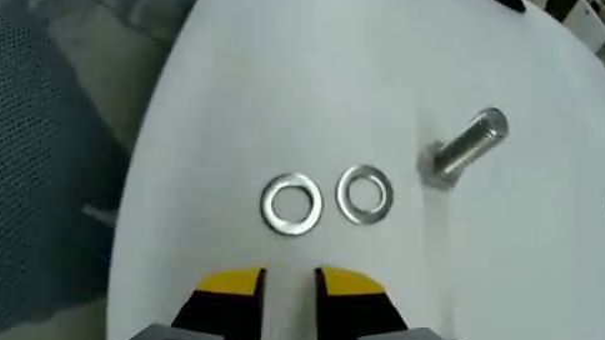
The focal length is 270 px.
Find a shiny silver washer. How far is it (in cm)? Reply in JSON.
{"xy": [361, 171], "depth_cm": 15.7}
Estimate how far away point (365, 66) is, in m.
0.193
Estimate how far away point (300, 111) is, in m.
0.175
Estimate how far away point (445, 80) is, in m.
0.191
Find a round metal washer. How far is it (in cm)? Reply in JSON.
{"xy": [294, 179], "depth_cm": 15.5}
